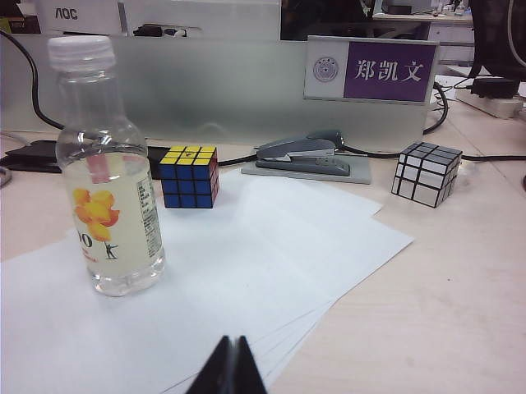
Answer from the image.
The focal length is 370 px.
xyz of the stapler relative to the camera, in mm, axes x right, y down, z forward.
(52, -57, 526)
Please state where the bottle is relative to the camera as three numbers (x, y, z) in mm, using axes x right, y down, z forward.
(-114, -14, 267)
